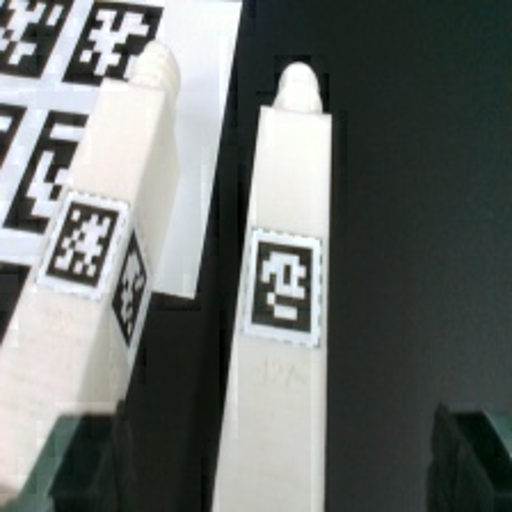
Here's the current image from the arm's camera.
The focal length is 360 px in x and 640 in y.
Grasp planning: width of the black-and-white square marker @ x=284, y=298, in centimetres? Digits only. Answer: 2.5
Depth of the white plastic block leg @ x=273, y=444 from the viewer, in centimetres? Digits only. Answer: 10.4
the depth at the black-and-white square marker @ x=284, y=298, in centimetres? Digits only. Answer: 12.2
